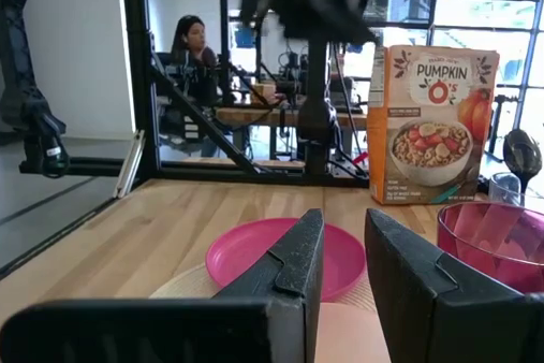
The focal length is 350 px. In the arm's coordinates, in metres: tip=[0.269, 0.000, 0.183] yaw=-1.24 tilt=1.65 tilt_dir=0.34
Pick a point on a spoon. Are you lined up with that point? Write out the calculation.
Spoon: at (523, 154)
Spot straight below the gripper: below the image
Gap right in the image ≈ 0.220 m
Gap up in the image ≈ 0.277 m
Image right, in the arm's axes = (cos(yaw), sin(yaw)) = (cos(-1.24), sin(-1.24)) = (0.325, -0.946)
Image up, in the arm's axes = (-sin(yaw), cos(yaw)) = (0.946, 0.325)
Move = gap right * image right + gap up * image up = 0.220 * (0.325, -0.946) + 0.277 * (0.946, 0.325) = (0.334, -0.118) m
Target = tip + move = (0.269, 0.000) + (0.334, -0.118) = (0.603, -0.118) m
Distance to move = sqrt(0.334^2 + (-0.118)^2) = 0.354 m
Lined up (within 0.02 m)? 0.354 >= 0.02, so no
